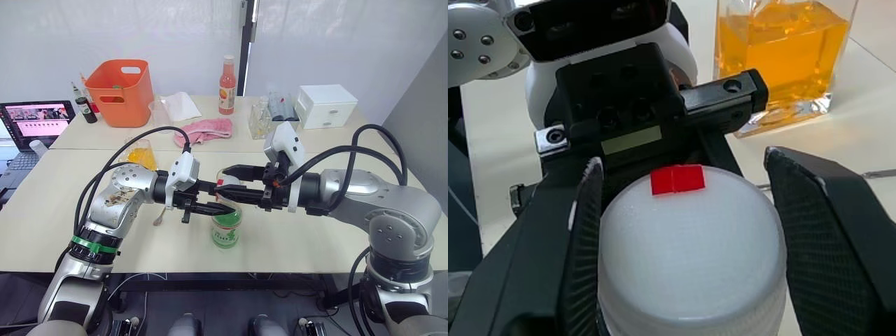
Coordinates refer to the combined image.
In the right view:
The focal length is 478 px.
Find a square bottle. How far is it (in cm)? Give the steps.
Position in the image: (785, 47)
Opposite edges: (715, 36), (847, 41)
Size in pixels = sqrt((847 - 715)**2 + (41 - 36)**2) = 132 px
Real size ~ 10.1 cm
Distance from the camera = focal length * real size / size in pixels = 478 * 10.1 / 132 = 36.6 cm
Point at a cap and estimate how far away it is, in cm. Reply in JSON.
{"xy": [691, 239], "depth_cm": 8.9}
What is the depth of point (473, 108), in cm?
43.2
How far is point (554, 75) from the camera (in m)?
0.140
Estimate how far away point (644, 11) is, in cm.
11.7
